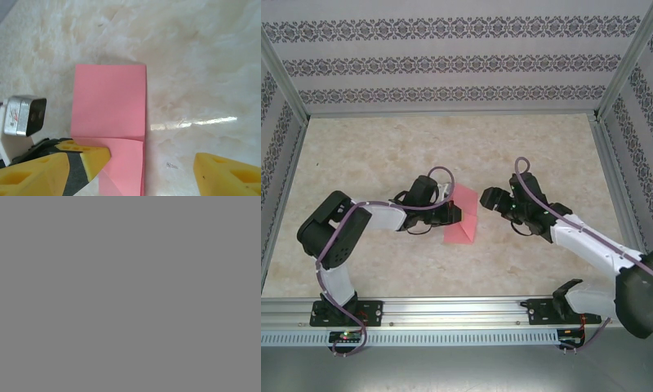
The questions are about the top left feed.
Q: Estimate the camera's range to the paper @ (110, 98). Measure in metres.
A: 0.216 m.
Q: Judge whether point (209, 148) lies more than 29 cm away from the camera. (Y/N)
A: N
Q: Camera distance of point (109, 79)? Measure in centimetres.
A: About 22.0 cm.
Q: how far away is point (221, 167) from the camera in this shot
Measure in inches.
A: Roughly 2.8 in.
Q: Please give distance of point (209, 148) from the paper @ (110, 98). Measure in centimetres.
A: About 13.1 cm.
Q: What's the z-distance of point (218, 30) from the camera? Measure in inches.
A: Roughly 6.7 in.
